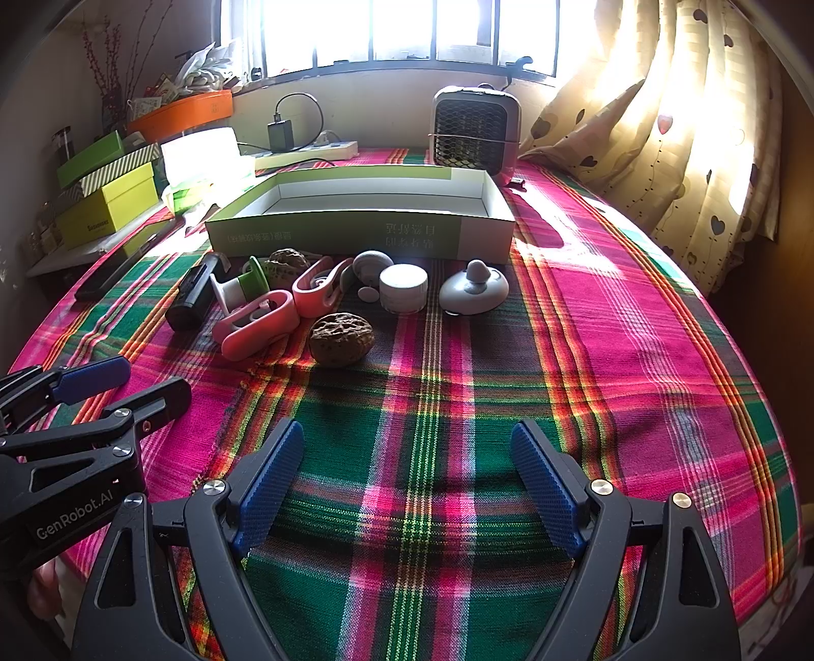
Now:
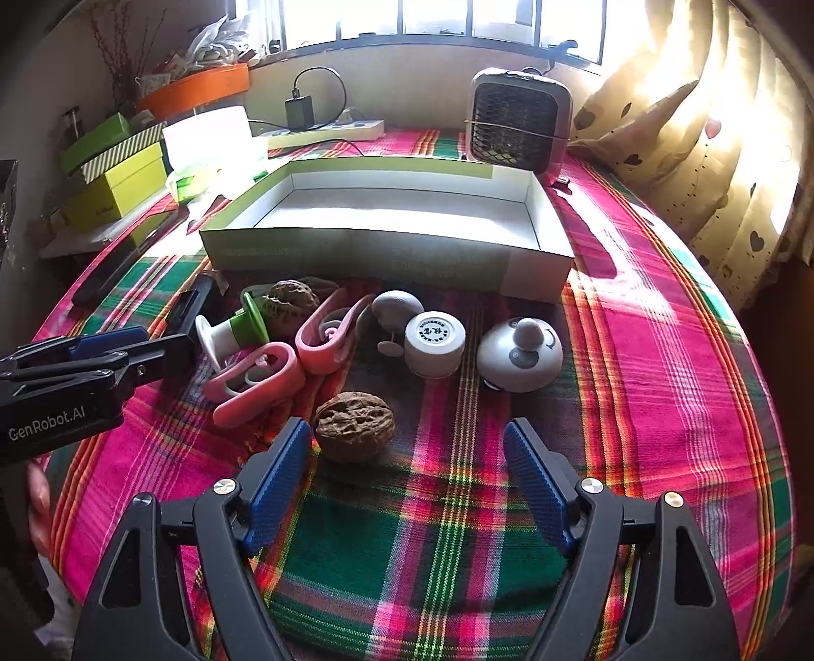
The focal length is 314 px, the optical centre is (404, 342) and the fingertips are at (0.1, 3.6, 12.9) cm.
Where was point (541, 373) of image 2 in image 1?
[490, 297]
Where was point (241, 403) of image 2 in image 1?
[246, 334]
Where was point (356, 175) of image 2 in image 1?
[334, 183]
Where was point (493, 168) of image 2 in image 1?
[452, 169]
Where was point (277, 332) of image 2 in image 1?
[276, 286]
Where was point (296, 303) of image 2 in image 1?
[292, 264]
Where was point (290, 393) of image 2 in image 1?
[287, 330]
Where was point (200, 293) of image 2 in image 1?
[208, 266]
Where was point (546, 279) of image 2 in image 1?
[494, 242]
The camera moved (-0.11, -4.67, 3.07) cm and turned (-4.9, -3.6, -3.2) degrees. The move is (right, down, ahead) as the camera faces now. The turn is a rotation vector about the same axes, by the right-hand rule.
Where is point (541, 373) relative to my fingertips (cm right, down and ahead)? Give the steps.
In image 1: (490, 297)
Lens distortion: small
Without the rotation = (490, 297) rotated by (4.9, 3.6, 3.2) degrees = (516, 274)
Shift in y = 274 − 373 = -99 px
Pixels from centre = 274 − 342 = -68 px
Depth = (focal length × move down − pixels from centre × move ahead) / shift = (314 × (-4.67) − (-68) × 3.07) / (-99) = (-1466.38 − (-208.76)) / (-99) = -1257.62 / (-99) = 12.7 cm
Right of the camera ≈ 6.0 cm
Down from the camera ≈ 1.4 cm
Offset = (right, down, depth) − fingertips = (6.0, 1.4, 12.7) − (0.1, 3.6, 12.9) = (5.9, -2.2, -0.2) cm
Would closing now pinch that exact spot? no
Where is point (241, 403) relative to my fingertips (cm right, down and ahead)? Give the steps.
In image 1: (246, 334)
Lens distortion: too large to triangulate
Estimated depth ≈ 11.6 cm
Right of the camera ≈ -6.7 cm
Down from the camera ≈ 2.6 cm
Offset = (right, down, depth) − fingertips = (-6.7, 2.6, 11.6) − (0.1, 3.6, 12.9) = (-6.8, -1.0, -1.3) cm
Would closing now pinch that exact spot? no
